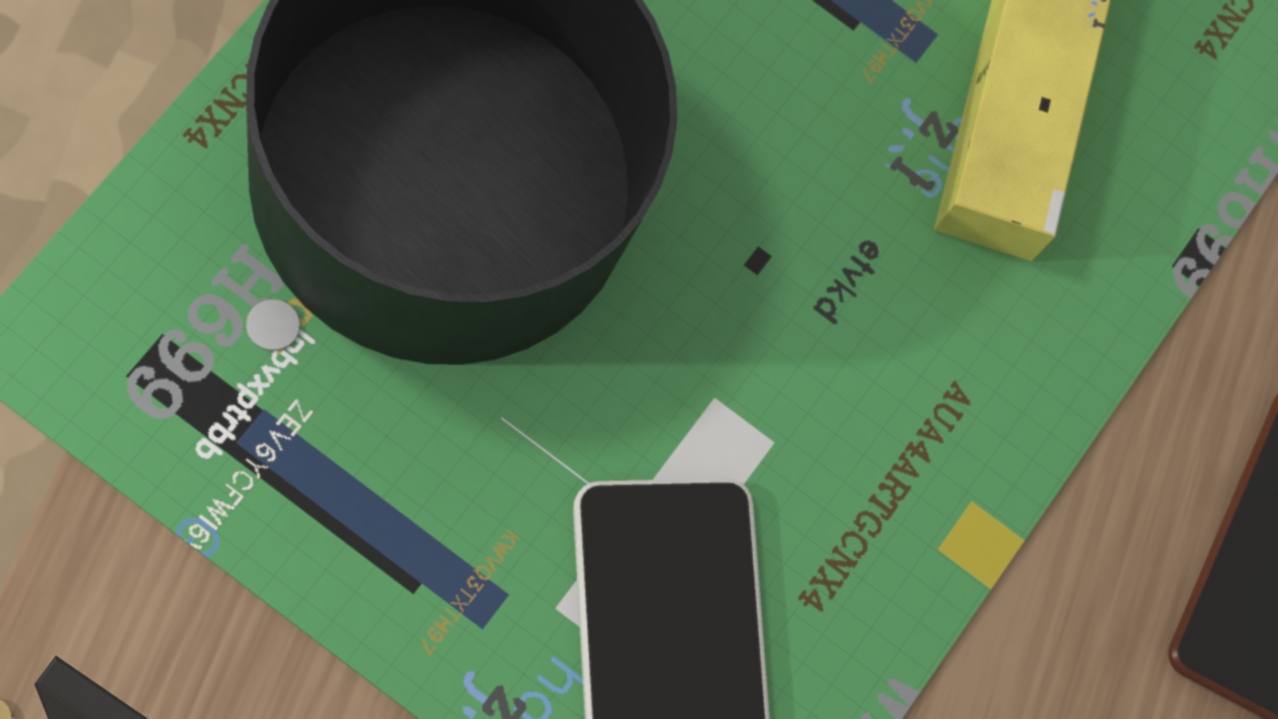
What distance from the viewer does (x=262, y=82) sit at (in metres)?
1.04

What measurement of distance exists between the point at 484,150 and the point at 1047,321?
0.844ft

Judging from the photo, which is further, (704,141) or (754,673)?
(704,141)

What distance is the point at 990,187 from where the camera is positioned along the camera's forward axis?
3.589 ft

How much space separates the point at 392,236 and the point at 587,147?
9.4cm

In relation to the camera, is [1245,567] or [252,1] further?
[252,1]

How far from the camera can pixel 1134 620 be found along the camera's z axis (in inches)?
42.85

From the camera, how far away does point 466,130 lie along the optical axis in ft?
3.59

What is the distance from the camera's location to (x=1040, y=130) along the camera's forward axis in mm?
1106

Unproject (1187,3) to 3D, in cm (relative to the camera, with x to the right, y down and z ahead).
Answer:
(25.2, -16.4, 117.5)

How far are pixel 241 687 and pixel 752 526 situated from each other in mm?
219

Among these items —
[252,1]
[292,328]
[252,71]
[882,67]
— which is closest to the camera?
[252,71]

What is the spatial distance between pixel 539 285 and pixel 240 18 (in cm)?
91.6

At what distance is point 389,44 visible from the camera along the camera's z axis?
3.613 feet

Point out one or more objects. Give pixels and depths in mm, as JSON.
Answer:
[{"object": "coin", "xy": [273, 325], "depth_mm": 1059}]

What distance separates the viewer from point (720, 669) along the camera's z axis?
1.04 metres

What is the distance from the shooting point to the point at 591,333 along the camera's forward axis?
108.3cm

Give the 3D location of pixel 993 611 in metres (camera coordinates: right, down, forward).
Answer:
(0.150, 0.107, 1.079)
